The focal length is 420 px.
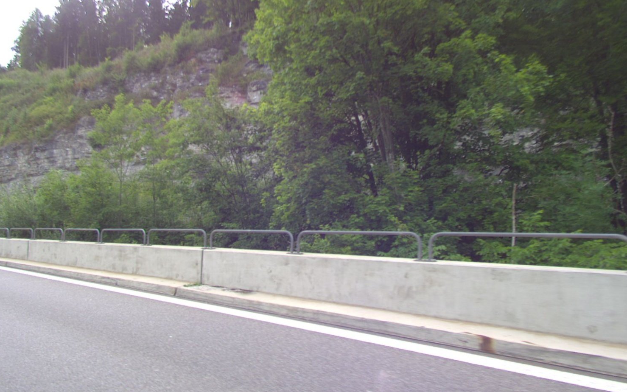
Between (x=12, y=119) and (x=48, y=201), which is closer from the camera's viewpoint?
(x=48, y=201)

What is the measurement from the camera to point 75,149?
48.9 m

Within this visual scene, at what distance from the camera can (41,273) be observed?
38.5ft

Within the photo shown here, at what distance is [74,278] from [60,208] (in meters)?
21.5

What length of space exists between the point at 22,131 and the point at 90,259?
5292 cm

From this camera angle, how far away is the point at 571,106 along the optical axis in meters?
18.5

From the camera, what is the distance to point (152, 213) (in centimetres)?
2865

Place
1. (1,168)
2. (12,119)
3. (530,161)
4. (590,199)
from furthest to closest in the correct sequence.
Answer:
(12,119) > (1,168) > (530,161) > (590,199)

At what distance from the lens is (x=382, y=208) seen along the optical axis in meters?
12.2

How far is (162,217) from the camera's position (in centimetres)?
2886

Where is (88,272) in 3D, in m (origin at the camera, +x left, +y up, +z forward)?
(6.09, -2.00, 10.88)

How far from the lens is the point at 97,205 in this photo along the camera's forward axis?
2461 centimetres

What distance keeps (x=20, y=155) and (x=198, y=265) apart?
5428 cm

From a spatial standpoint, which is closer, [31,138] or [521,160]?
[521,160]

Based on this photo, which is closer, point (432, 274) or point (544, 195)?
point (432, 274)

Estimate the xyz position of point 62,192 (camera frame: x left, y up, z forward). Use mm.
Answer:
(17667, 273, 28464)

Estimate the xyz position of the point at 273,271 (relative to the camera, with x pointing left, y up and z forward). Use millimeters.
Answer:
(713, -1293, 7371)

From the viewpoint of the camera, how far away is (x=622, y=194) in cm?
1460

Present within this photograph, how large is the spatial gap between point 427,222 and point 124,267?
28.5ft

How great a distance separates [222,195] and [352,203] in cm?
1131

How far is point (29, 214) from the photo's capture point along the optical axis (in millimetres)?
24327

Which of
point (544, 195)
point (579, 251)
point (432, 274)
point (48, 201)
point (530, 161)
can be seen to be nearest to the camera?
point (432, 274)

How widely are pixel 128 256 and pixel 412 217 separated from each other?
8.46 metres
